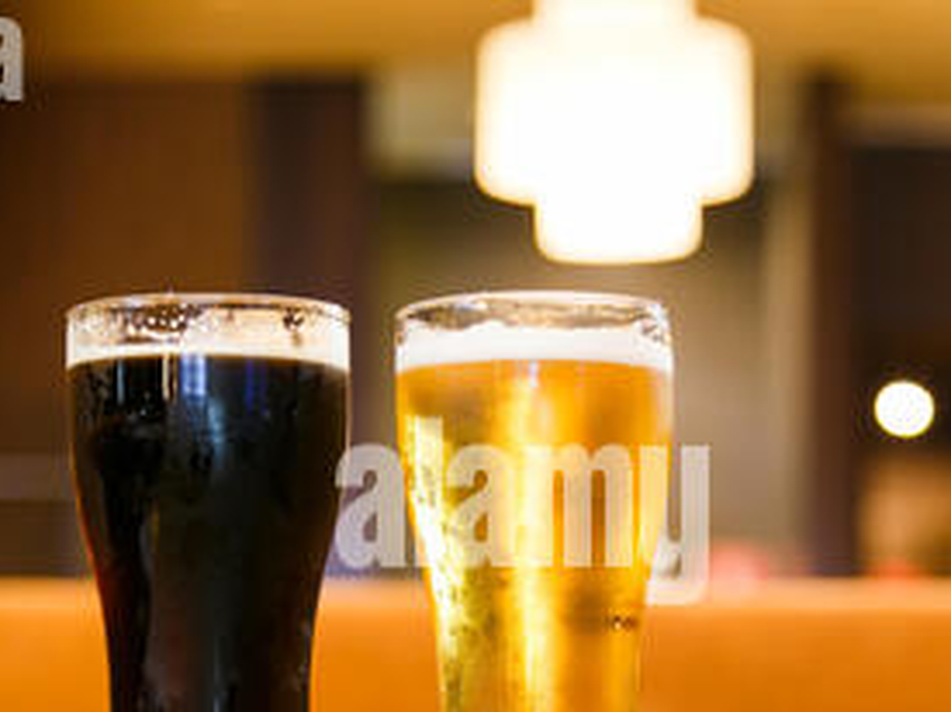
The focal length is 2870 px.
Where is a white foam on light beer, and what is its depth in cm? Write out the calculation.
Pixel: (530, 347)
Endpoints: (399, 347), (672, 350)
Size in pixels = √((672 − 399)² + (350 − 347)²) = 273 px
Physical size ≈ 7.9 cm
Depth = focal length × physical size / size in pixels = 2870 × 7.9 / 273 = 83.1 cm
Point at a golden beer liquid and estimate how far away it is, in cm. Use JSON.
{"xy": [537, 616], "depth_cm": 82.9}
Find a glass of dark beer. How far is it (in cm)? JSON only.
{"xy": [209, 599], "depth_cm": 81.8}
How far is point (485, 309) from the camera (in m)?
0.824
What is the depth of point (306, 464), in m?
0.829
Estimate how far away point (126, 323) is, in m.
0.821
